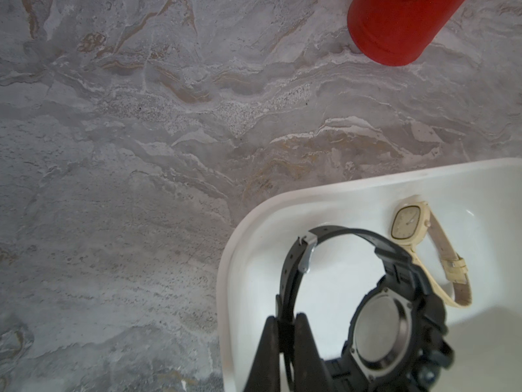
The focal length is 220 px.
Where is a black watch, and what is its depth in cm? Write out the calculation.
Pixel: (396, 353)
Edge pixels: (276, 308), (444, 308)
Size in the image = 444 − 276 = 168 px
True size ≈ 7.2 cm
Depth = focal length × true size / size in the image = 220 × 7.2 / 168 = 9.4 cm
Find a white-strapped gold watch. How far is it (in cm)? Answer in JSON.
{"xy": [416, 222], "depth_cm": 17.1}
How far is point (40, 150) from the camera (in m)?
0.174
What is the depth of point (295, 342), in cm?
7.7
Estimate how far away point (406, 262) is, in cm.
10.2
